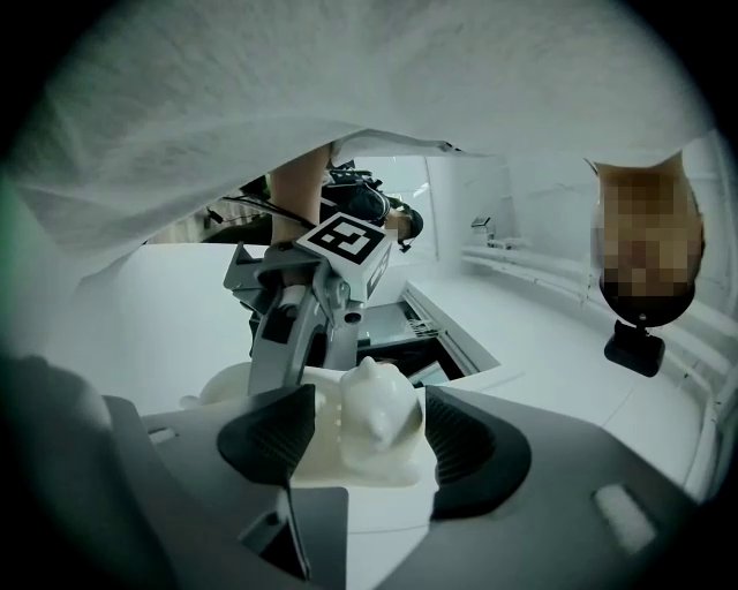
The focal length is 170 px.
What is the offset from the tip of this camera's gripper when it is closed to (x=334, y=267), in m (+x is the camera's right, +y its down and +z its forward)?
(-0.022, -0.075, 0.036)

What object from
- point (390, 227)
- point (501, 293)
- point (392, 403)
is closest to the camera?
point (392, 403)

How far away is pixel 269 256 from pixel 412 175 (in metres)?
2.91

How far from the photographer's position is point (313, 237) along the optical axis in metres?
0.14

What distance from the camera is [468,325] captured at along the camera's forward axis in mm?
1234

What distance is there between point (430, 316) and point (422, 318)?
0.301ft

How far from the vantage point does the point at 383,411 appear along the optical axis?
7.9 cm

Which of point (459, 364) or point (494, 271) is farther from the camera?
point (494, 271)

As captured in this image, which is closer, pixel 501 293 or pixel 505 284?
pixel 501 293

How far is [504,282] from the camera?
6.753 ft

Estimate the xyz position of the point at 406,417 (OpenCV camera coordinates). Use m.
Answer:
(0.024, 0.080, 0.098)

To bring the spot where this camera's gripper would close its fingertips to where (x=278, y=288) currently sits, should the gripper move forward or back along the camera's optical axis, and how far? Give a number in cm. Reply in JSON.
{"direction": "forward", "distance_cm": 2.6}

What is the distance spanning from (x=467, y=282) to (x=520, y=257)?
83.4 centimetres

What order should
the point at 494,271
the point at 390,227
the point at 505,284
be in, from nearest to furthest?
the point at 390,227 → the point at 505,284 → the point at 494,271

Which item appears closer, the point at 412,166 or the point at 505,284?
the point at 505,284

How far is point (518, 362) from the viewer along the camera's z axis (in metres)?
0.77

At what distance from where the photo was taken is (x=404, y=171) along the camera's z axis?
7.520ft

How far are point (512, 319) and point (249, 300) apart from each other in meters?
1.67

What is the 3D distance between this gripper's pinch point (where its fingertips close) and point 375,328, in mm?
2080

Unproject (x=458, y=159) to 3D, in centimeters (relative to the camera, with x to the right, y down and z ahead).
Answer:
(139.8, -212.8, 214.5)

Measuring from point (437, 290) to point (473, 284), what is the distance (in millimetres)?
584

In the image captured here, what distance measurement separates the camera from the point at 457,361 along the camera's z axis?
1146mm

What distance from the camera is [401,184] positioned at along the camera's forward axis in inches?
93.01

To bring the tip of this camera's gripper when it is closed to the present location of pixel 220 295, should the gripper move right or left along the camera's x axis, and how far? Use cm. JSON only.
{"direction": "left", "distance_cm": 37.1}

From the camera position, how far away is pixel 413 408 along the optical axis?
0.10 metres

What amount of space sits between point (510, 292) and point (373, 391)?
2339 mm

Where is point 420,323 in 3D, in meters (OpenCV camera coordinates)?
(0.518, 0.293, 1.715)
